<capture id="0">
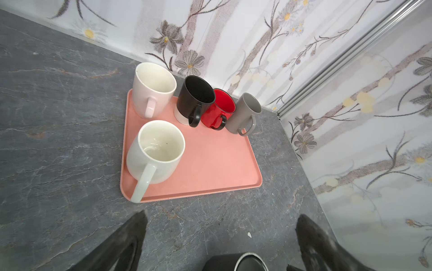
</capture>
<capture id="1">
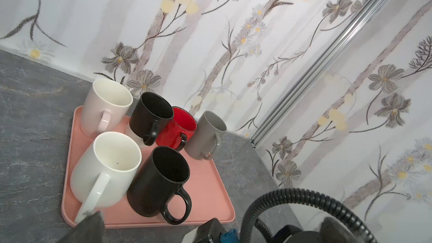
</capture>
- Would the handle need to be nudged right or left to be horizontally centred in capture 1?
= right
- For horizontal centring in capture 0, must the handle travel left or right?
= right
